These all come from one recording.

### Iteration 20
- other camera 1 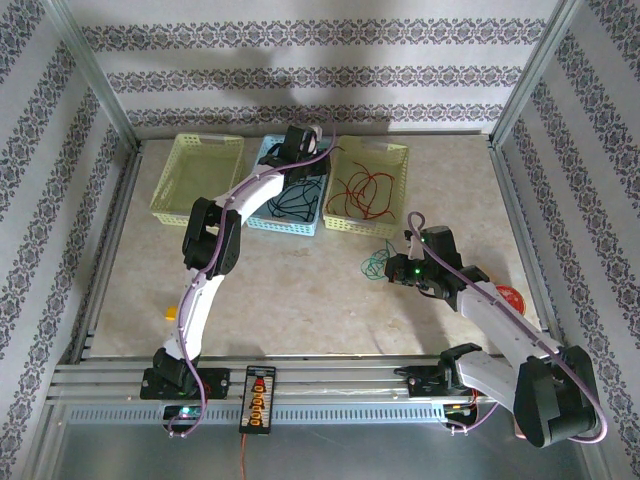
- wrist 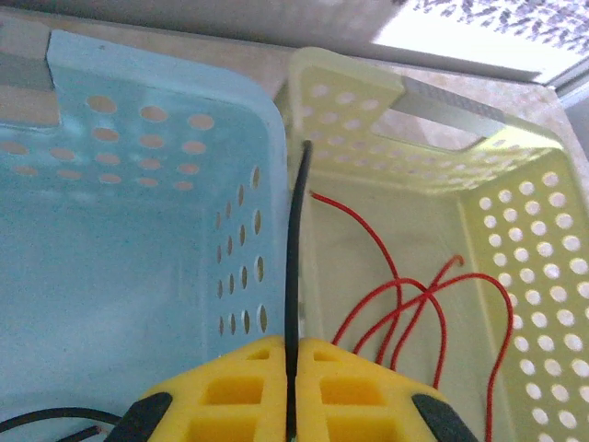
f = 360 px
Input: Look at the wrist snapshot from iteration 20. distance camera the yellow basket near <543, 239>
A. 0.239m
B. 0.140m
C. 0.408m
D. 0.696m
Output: A.
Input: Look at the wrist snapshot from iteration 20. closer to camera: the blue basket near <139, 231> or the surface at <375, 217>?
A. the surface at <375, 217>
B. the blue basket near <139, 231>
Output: B.

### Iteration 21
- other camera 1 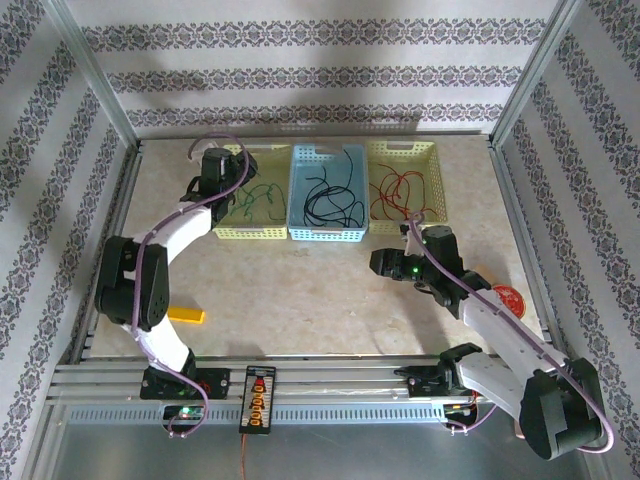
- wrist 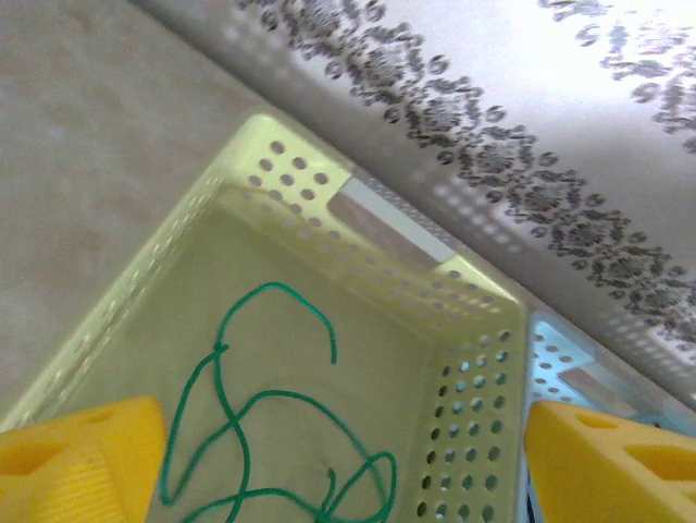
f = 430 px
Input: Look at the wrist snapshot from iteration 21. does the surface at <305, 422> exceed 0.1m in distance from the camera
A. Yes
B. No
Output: A.
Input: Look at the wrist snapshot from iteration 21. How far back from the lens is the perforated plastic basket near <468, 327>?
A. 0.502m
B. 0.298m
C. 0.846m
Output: B.
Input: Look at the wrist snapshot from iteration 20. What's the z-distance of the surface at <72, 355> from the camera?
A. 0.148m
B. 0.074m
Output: A.
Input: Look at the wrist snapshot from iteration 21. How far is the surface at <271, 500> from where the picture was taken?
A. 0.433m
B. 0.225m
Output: B.
